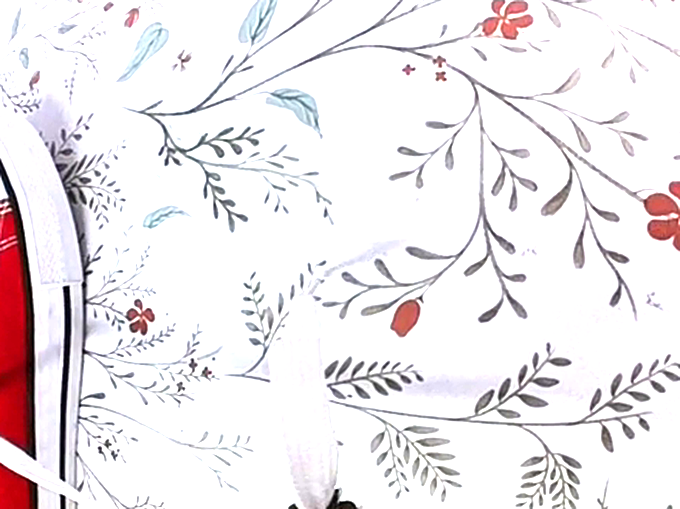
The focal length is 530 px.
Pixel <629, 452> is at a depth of 116 mm.
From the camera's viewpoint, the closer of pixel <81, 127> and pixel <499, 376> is pixel <499, 376>.
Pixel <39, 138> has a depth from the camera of 199 mm.
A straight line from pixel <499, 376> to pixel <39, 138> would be 202 mm long.
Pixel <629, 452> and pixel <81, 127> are 244 mm apart.
